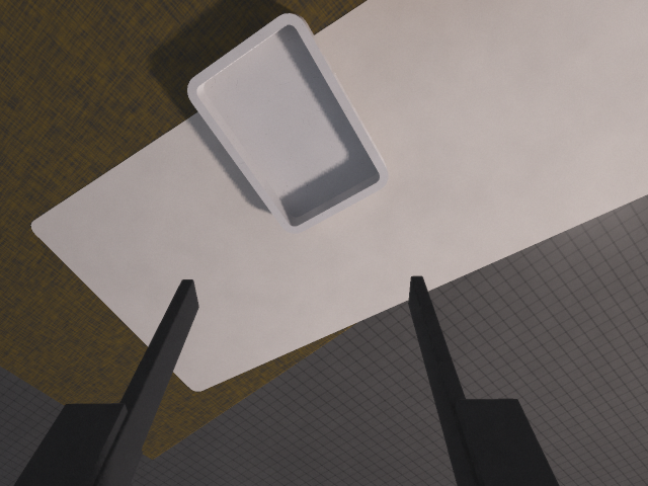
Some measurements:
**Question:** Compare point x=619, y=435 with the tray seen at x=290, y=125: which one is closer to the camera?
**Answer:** The tray seen at x=290, y=125 is closer.

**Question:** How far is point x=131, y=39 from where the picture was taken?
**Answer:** The camera is 0.283 m from point x=131, y=39.

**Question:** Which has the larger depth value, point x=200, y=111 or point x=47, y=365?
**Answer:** Point x=47, y=365, I'd say.

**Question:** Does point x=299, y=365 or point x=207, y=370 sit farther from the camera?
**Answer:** Point x=299, y=365 lies farther out.

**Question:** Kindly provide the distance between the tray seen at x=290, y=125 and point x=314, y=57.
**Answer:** Approximately 0.052 m.

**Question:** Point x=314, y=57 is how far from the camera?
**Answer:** 0.266 m, roughly.

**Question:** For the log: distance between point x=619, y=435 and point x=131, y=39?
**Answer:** Roughly 1.690 m in a straight line.

